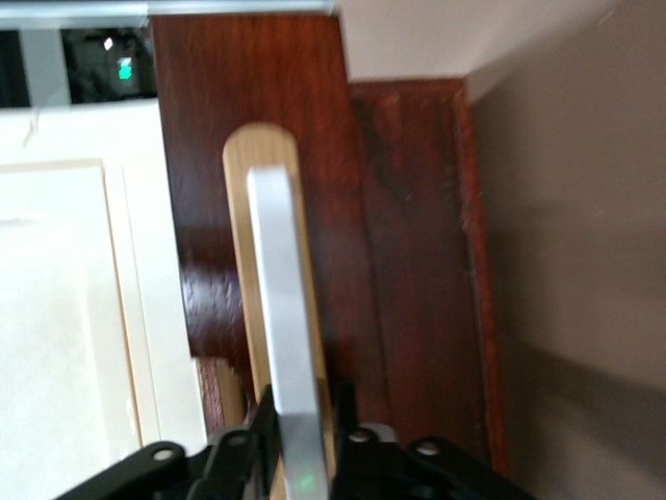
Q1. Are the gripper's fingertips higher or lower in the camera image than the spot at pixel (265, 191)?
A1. lower

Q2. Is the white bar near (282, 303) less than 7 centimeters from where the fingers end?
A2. yes

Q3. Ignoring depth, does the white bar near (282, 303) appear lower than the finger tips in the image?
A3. no

